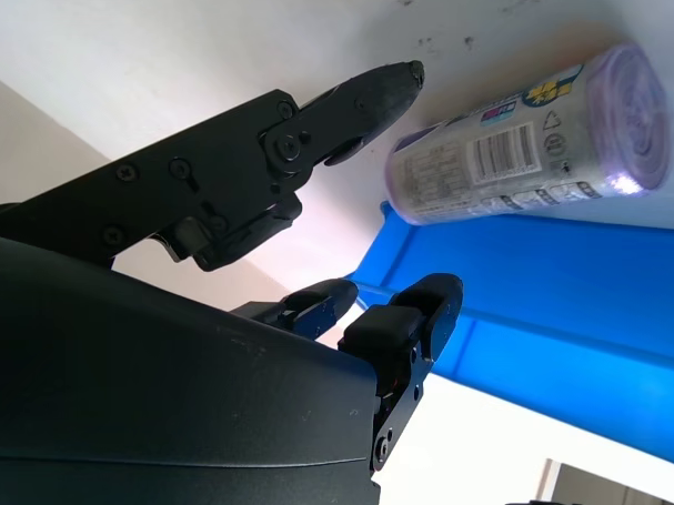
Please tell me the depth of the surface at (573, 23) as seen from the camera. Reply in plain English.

Measured from the camera, the surface at (573, 23) is 15.9 cm away.

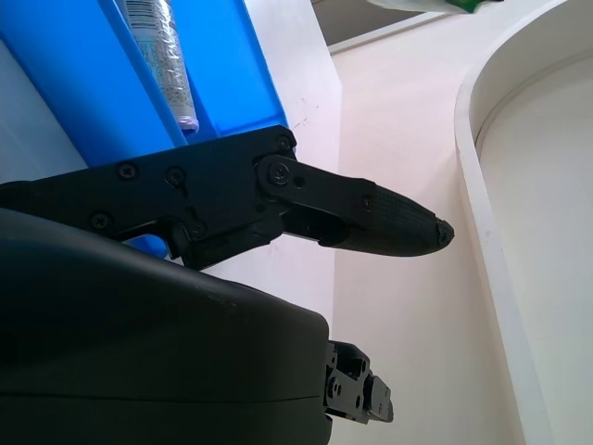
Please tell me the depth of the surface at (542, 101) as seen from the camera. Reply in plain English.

Measured from the camera, the surface at (542, 101) is 52.0 cm away.

